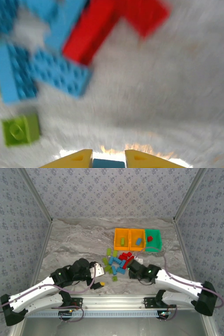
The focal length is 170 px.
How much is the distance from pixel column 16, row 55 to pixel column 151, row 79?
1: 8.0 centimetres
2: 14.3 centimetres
2
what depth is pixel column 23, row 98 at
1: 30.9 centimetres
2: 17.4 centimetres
2
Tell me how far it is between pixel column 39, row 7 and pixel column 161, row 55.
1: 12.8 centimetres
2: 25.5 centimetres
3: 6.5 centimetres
1
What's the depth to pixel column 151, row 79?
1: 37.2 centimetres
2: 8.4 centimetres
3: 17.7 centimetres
3
